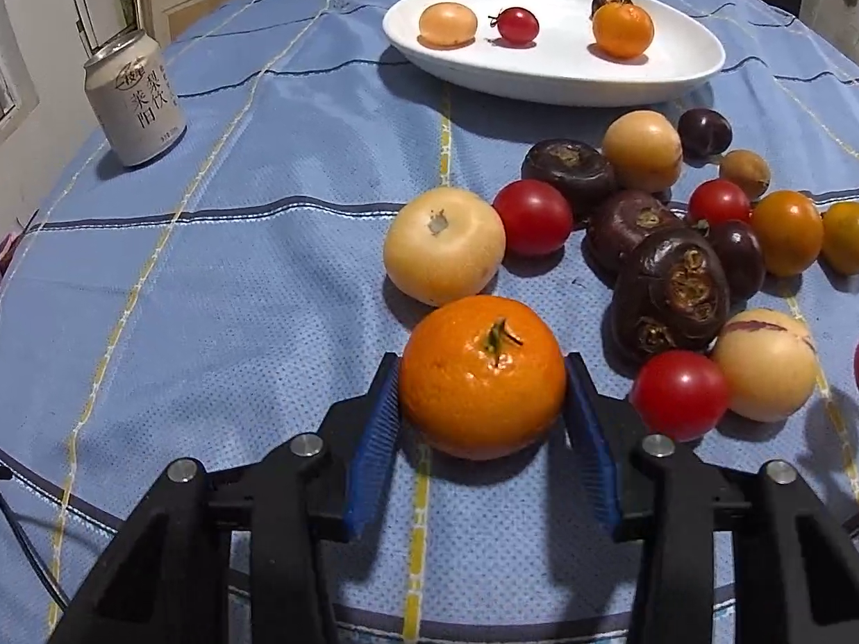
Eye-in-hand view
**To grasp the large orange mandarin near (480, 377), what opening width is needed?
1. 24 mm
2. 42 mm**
2

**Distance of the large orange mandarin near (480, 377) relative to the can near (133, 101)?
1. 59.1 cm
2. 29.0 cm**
2

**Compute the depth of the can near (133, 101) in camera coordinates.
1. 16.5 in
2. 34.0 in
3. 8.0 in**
3

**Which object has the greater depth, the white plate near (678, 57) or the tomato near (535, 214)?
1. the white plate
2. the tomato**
1

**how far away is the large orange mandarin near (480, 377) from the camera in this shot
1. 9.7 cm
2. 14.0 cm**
1

